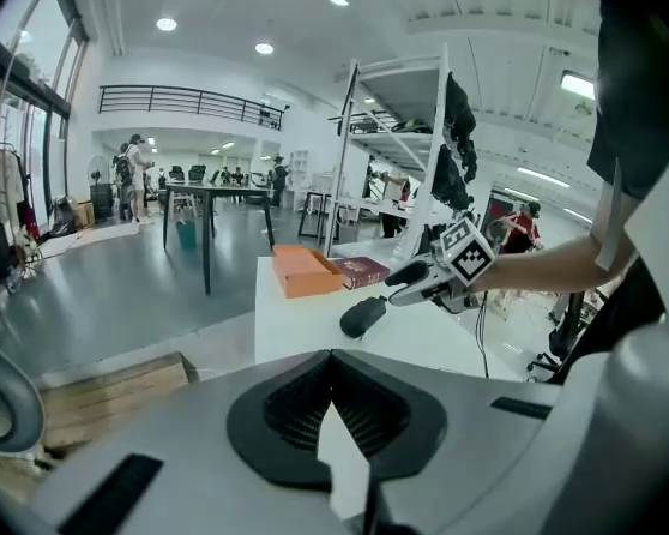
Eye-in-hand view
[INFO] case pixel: <362, 317>
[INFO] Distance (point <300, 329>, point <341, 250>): 97 cm.
